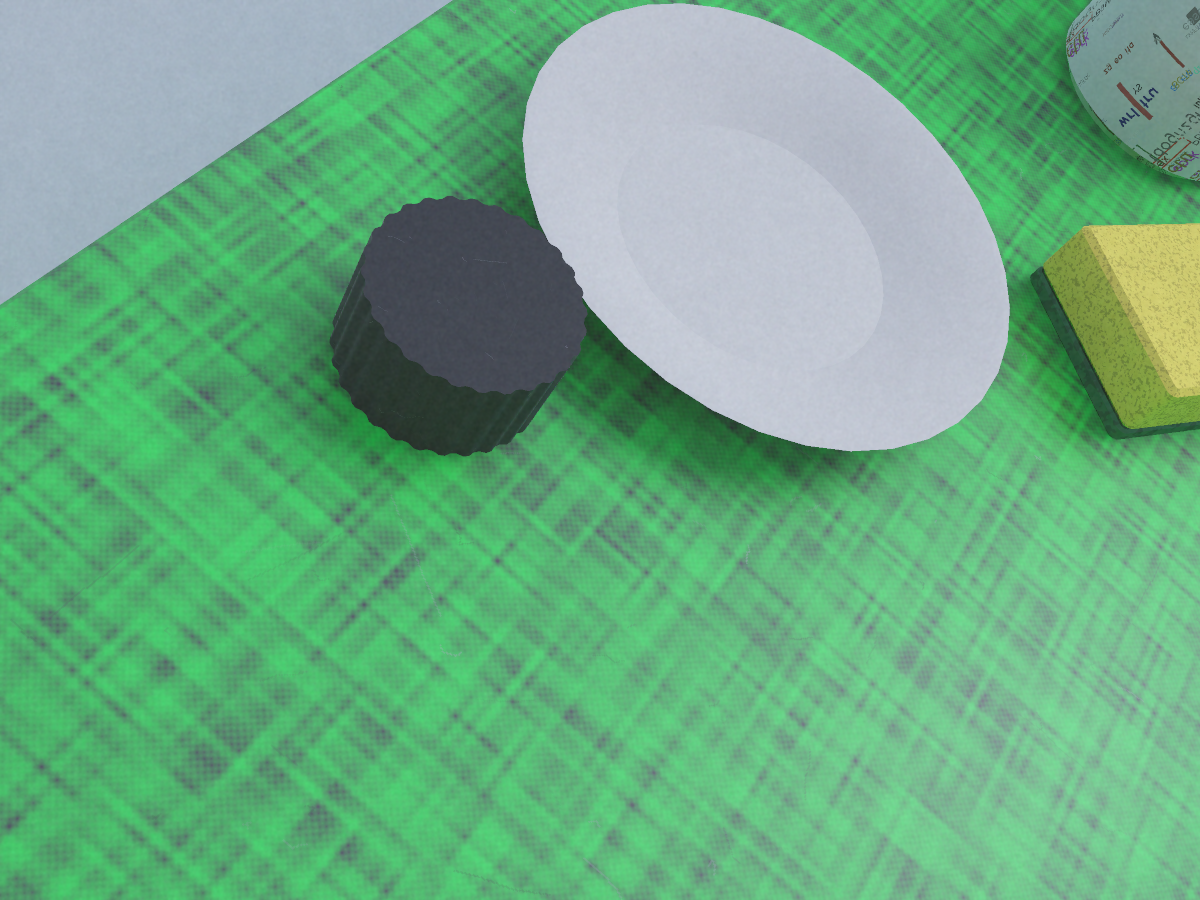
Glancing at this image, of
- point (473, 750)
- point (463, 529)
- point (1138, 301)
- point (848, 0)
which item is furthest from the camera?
point (848, 0)

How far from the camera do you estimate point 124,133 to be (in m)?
1.163

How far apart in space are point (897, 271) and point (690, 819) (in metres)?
0.198

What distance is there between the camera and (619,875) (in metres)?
0.320

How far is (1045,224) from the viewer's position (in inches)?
19.82

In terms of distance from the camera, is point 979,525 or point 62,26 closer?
point 979,525

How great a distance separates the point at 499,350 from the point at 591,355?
56 mm

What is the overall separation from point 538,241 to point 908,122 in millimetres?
168

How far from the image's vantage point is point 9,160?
1.108 metres

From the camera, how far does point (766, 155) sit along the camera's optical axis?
455mm

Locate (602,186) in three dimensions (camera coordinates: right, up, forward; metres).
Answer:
(0.001, 0.077, 0.414)

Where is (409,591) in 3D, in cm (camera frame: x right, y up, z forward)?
(-4.5, -3.3, 33.4)

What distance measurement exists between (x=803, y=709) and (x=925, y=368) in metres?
0.118

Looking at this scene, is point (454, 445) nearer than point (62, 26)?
Yes

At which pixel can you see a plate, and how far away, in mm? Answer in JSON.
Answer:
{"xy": [766, 227], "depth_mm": 439}

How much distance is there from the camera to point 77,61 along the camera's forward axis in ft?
3.871

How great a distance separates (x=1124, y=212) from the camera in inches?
20.73

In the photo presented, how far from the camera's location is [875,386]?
1.359 feet
